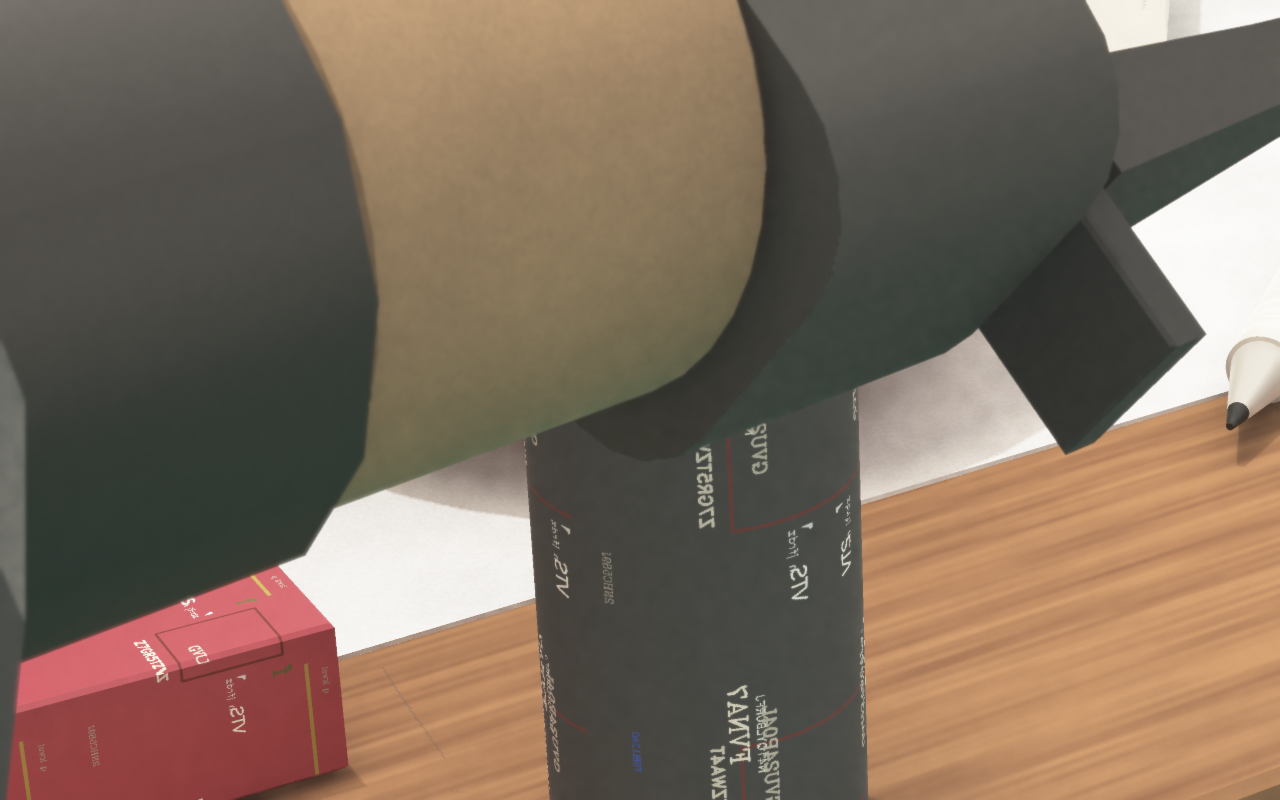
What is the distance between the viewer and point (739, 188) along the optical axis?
33.1 centimetres

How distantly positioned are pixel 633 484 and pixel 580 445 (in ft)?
0.03

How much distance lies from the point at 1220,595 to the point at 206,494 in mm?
374

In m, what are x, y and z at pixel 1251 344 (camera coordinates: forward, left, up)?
(0.705, -0.128, 0.012)

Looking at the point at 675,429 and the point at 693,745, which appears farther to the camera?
the point at 693,745

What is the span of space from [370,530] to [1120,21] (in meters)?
0.32

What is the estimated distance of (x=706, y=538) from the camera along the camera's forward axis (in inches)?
20.15

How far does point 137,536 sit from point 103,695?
0.920 ft

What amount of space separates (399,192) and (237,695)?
0.939ft

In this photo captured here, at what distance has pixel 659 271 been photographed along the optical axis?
327 millimetres

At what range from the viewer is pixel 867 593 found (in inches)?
25.35

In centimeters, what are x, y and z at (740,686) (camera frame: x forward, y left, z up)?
(52.3, -1.6, -4.5)

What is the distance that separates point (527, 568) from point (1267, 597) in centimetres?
14.3

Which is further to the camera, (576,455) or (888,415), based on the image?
(888,415)

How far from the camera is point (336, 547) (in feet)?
2.20

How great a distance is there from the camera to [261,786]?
58.4 cm

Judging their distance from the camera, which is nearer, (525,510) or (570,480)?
(570,480)

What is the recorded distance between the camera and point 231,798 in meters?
0.58

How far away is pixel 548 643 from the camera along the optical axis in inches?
21.16

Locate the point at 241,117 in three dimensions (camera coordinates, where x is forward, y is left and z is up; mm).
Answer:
(288, 34, 24)

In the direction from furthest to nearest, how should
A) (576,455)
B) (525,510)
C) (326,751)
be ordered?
(525,510), (326,751), (576,455)

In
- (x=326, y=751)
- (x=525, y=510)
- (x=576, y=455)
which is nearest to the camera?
(x=576, y=455)

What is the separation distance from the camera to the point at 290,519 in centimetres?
30.7
